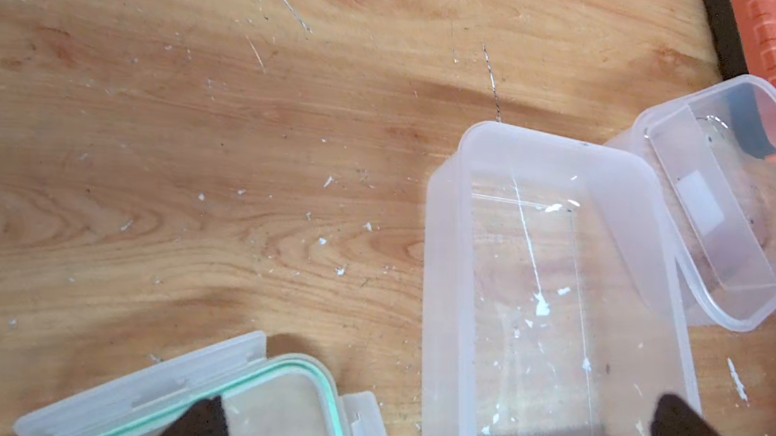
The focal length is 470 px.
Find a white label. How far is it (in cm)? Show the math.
Position in the image: (691, 188)
Opposite edges: (685, 177), (713, 228)
Apparent size = √((713 - 685)² + (228 - 177)²) = 58 px
Real size ≈ 4.6 cm
Depth = focal length × real size / apparent size = 470 × 4.6 / 58 = 37.3 cm
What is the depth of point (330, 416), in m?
0.227
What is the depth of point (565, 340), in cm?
29.7
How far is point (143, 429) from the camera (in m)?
0.193
